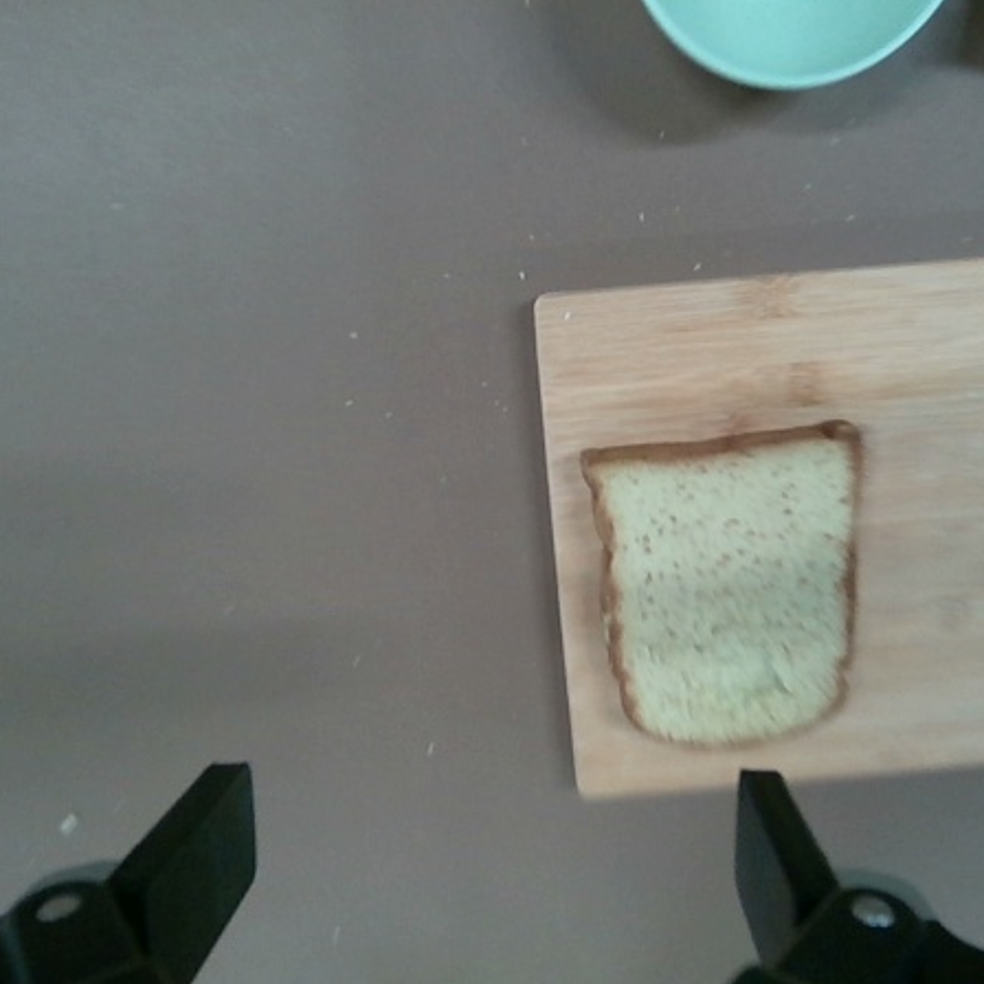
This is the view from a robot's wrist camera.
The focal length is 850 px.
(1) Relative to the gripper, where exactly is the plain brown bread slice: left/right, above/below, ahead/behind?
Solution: 8.4 centimetres to the right / 1.4 centimetres up / 20.3 centimetres forward
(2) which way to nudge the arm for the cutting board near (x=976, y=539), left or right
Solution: right
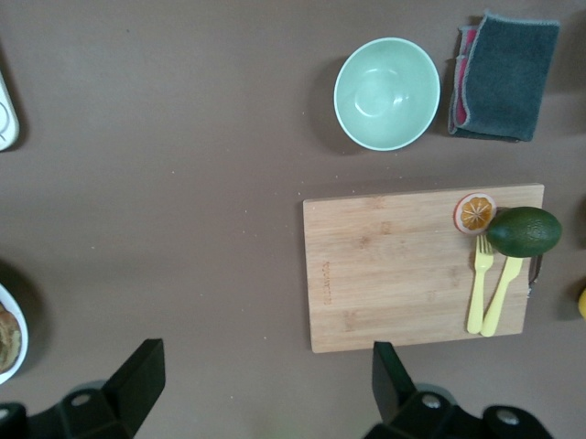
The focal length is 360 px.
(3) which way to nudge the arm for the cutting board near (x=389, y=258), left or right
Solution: right
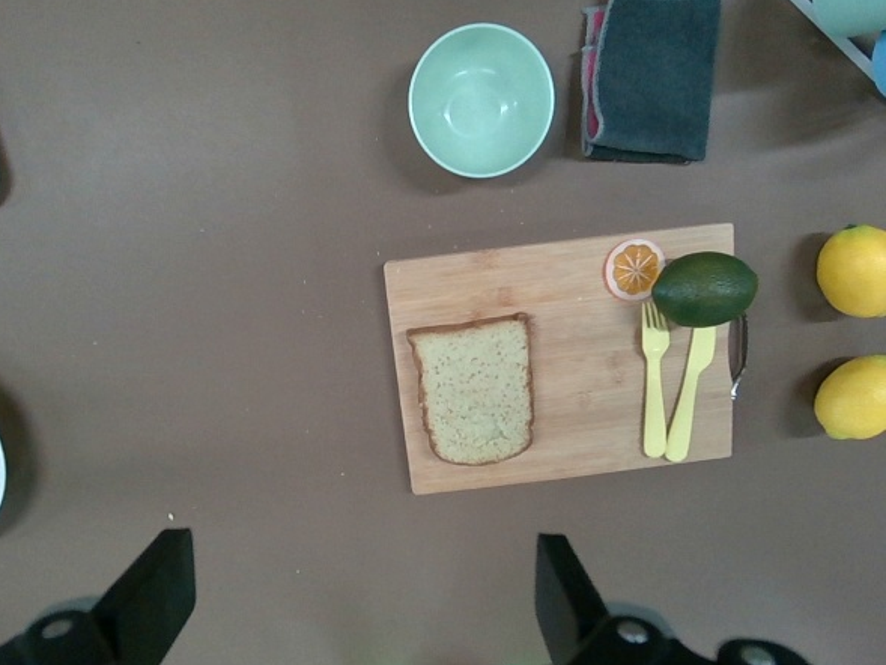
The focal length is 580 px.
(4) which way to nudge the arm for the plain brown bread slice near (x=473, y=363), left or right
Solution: right
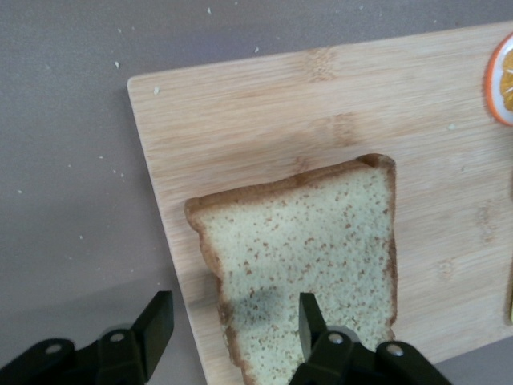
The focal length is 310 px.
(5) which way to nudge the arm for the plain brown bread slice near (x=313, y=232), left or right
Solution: right
